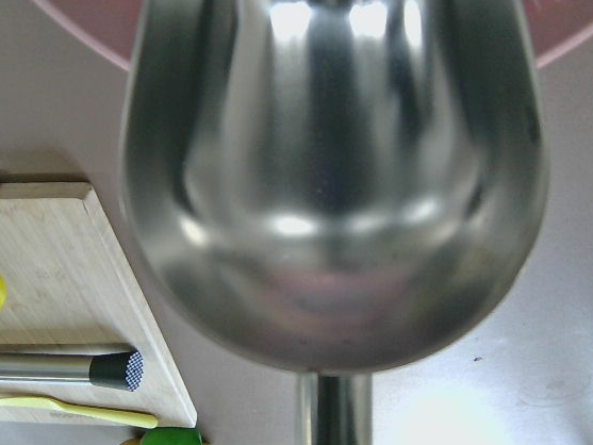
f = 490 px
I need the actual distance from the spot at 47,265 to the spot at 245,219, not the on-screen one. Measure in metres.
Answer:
0.291
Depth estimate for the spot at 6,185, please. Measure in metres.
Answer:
0.305
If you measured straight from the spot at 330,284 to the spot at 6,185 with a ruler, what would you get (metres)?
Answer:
0.280
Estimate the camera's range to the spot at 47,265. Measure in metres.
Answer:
0.342
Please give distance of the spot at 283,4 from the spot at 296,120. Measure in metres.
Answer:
0.030
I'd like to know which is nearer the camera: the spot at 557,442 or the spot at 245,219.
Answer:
spot at 245,219
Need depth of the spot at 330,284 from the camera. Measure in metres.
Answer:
0.102
